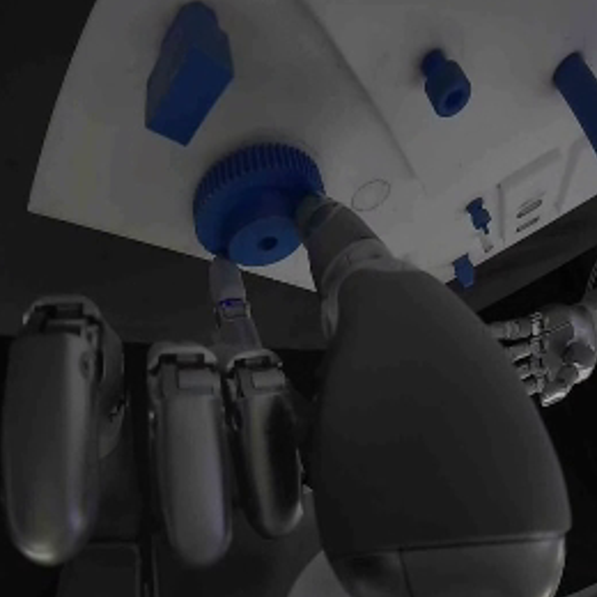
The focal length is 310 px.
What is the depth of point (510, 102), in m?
0.10
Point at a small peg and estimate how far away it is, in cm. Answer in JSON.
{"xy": [444, 81], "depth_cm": 7.6}
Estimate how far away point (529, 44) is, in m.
0.08
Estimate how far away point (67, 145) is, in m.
0.08
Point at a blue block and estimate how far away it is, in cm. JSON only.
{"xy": [187, 74], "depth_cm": 5.6}
